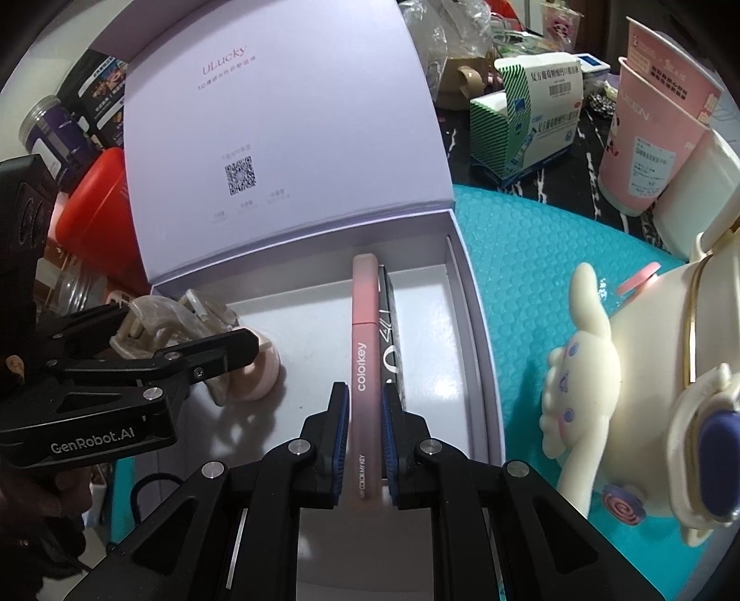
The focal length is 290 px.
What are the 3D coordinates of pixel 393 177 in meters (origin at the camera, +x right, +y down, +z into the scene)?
(0.015, -0.069, 0.130)

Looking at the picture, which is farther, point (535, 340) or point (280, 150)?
point (535, 340)

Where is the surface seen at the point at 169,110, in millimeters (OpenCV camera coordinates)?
(-136, -142, 124)

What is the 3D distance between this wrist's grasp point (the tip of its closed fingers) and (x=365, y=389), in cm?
0.2

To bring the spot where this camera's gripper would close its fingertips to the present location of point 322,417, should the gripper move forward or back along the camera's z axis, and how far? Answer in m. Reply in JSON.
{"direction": "back", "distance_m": 0.032}

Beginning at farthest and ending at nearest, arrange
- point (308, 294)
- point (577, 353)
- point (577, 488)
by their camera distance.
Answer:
point (308, 294)
point (577, 353)
point (577, 488)

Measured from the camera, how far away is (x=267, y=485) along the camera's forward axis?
2.42 inches

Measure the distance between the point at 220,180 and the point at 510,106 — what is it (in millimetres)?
190

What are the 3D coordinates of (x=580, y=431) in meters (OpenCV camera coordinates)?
(0.067, 0.036, 0.064)

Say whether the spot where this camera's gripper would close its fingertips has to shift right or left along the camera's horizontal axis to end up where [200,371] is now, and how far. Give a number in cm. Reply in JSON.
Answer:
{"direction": "left", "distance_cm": 7.0}

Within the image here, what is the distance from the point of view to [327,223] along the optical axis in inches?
5.67

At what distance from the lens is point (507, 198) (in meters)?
0.18

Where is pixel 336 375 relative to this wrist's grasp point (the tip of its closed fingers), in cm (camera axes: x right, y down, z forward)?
(-1.9, 0.1, 4.6)

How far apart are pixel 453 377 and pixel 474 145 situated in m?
0.19

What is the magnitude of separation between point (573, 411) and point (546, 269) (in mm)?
124

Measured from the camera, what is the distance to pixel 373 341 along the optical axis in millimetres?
138

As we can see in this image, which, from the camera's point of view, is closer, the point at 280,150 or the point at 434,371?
the point at 280,150

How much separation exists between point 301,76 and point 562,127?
0.710ft

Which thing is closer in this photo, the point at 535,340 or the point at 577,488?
the point at 577,488

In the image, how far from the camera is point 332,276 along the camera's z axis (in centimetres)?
19.0

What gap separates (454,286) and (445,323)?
0.02 meters

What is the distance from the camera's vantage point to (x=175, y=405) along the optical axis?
8.0 cm

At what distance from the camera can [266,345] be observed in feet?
0.57

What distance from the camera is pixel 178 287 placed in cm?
18.4

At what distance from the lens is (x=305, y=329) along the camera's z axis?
0.629 feet

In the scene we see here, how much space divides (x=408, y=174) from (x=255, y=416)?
178mm

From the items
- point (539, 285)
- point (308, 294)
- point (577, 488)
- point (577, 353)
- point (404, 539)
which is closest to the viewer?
point (577, 488)
